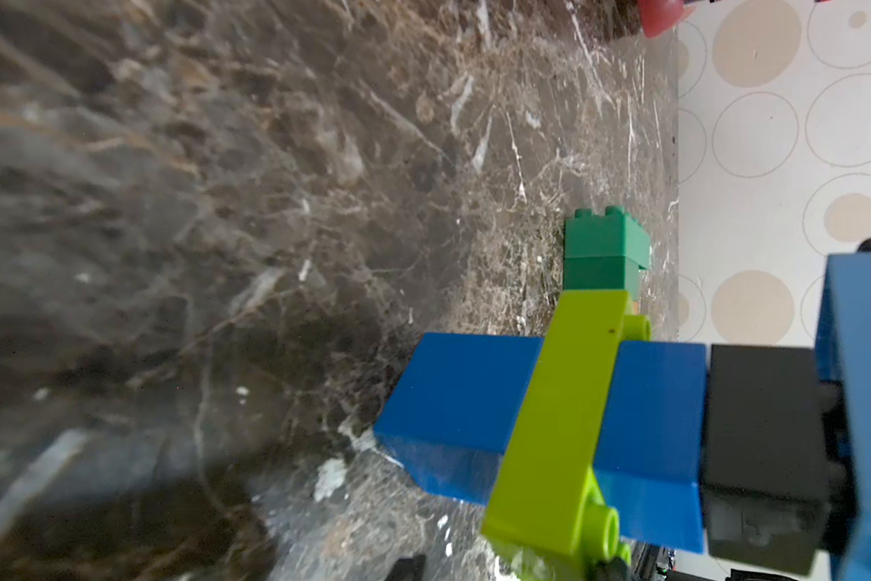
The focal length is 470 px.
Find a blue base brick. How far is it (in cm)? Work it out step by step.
Position in the image: (649, 448)
Opposite edges: (597, 446), (701, 447)
Size in pixels = √((701 - 597)² + (447 - 446)²) = 104 px
Real size ≈ 1.9 cm
Depth = focal length × real size / size in pixels = 470 × 1.9 / 104 = 8.6 cm
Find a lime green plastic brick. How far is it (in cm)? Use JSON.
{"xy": [551, 523], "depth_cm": 8.7}
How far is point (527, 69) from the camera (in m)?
0.20
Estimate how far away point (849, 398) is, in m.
0.08
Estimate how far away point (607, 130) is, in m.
0.31
